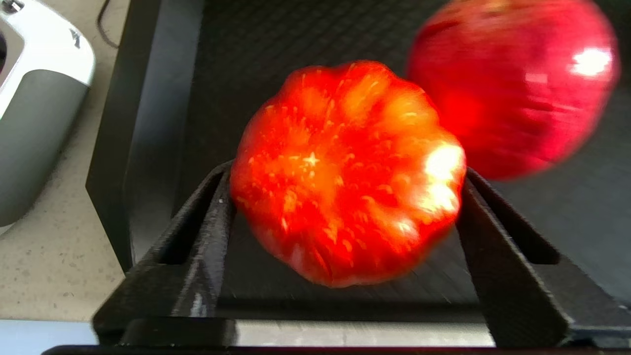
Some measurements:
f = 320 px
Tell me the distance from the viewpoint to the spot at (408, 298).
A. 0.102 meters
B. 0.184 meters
B. 0.184 meters
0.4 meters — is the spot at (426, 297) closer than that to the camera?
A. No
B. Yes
B. Yes
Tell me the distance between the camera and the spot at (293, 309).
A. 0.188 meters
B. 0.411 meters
A. 0.188 meters
